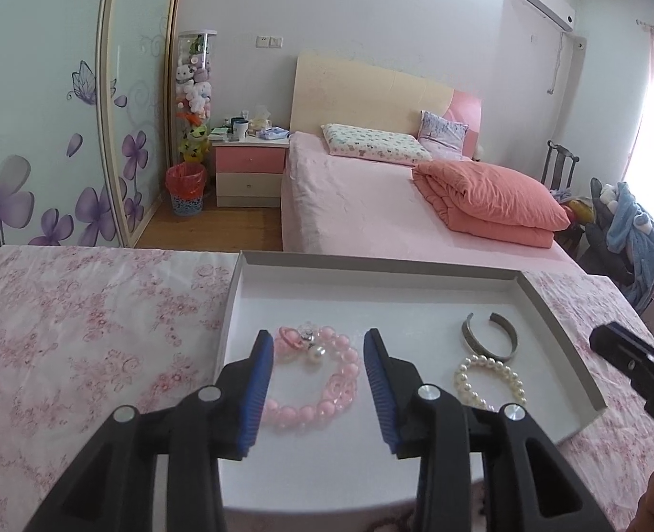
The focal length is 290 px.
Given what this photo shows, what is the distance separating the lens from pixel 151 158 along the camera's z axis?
152.7cm

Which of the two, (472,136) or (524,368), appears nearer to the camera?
(524,368)

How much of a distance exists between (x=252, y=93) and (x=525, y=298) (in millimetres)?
1999

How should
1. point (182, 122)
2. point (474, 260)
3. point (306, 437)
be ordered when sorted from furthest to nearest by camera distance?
1. point (182, 122)
2. point (474, 260)
3. point (306, 437)

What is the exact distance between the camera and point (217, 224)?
65.48 inches

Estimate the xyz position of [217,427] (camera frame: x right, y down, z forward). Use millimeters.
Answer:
(-29, 43, 65)

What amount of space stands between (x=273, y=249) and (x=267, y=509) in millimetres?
1472

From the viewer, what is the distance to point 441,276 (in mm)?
294

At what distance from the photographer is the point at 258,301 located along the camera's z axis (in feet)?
0.82

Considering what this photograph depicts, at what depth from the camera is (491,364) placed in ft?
0.73

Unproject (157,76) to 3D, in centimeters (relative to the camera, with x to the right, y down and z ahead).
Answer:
(-105.1, -118.8, 132.6)

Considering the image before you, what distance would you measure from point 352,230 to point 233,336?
81.0 cm

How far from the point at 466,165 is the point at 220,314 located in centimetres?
132.0

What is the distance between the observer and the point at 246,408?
0.07m

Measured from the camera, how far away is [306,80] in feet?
5.40

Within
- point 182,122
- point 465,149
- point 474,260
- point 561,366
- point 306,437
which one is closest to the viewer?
point 306,437

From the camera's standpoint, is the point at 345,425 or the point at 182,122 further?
the point at 182,122

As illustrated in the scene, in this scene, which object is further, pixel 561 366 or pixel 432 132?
pixel 432 132

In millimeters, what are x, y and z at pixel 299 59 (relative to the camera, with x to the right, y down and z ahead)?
(-167, -1346, 1563)

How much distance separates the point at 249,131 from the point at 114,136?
0.89 meters

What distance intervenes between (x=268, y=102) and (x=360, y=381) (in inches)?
79.19

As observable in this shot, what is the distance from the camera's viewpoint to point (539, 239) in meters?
1.11

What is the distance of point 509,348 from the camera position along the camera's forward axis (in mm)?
247
